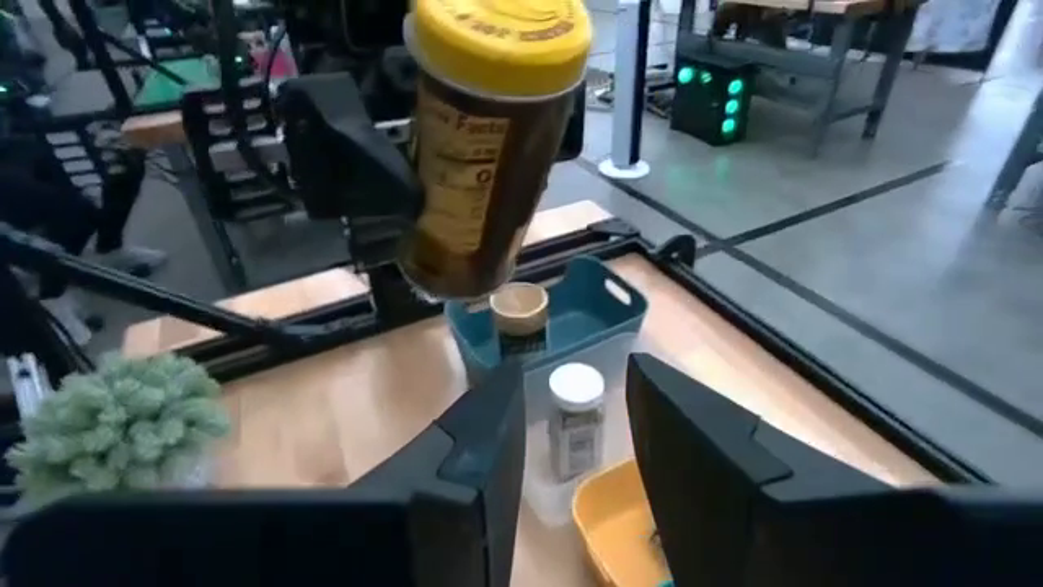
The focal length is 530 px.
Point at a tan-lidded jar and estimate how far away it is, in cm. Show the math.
Location: (520, 305)
Endpoints: (494, 320), (546, 320)
Span in pixels = 546 - 494 = 52 px
Actual span ~ 5.2 cm
Depth = focal length * actual span / span in pixels = 530 * 5.2 / 52 = 53.0 cm
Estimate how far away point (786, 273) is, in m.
2.399
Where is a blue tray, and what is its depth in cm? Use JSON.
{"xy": [611, 294], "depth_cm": 64.2}
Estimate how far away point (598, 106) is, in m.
4.367
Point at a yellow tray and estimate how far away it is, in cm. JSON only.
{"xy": [611, 514], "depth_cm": 44.8}
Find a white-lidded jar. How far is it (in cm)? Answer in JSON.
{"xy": [574, 414], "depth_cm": 43.6}
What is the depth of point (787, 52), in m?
3.470
